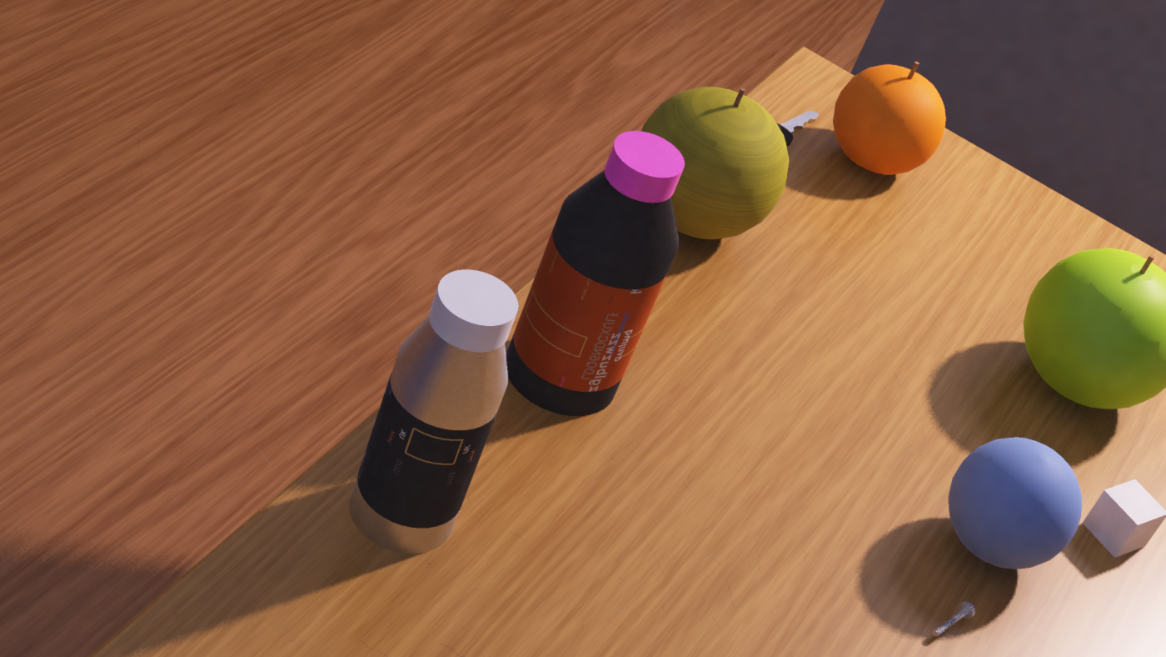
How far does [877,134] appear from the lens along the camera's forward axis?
1048mm

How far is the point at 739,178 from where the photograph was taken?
3.089ft

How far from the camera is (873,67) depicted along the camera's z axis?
3.500 ft

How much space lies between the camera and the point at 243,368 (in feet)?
6.253

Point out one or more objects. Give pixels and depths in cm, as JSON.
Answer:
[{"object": "bottle", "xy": [598, 279], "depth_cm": 81.1}]

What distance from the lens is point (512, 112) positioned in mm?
2371

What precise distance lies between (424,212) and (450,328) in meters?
1.477

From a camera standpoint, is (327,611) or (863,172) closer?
(327,611)

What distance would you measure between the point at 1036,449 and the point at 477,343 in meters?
0.273

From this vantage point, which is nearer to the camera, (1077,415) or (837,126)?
(1077,415)

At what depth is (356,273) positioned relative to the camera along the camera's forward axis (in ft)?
6.767

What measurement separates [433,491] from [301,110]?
5.083 feet

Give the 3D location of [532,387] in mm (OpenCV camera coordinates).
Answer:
(-22, 25, 854)

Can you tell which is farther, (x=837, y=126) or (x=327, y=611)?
(x=837, y=126)

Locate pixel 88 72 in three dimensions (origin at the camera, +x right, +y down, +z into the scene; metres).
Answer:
(-0.542, -0.280, 2.178)

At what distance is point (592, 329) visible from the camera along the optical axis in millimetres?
827

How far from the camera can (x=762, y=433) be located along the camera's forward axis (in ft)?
2.919

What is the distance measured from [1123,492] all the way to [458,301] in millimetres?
357
